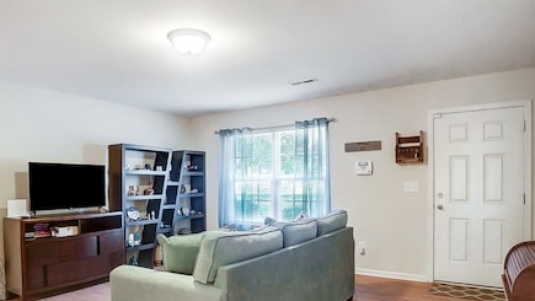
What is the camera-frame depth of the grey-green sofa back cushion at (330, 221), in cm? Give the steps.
Edge pixels: (317, 228), (348, 215)
Actual span across the view ~ 31.7 cm
Span in the image = sqrt((348 - 317)**2 + (228 - 215)**2) = 34 px
Focal length ~ 350 px
Depth = focal length * actual span / span in the image = 350 * 31.7 / 34 = 326.3 cm
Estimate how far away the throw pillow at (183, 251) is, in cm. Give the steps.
Edge pixels: (157, 236), (203, 236)
Actual span across the view ~ 29.5 cm
Span in the image = 203 - 157 = 46 px
Depth = focal length * actual span / span in the image = 350 * 29.5 / 46 = 224.5 cm
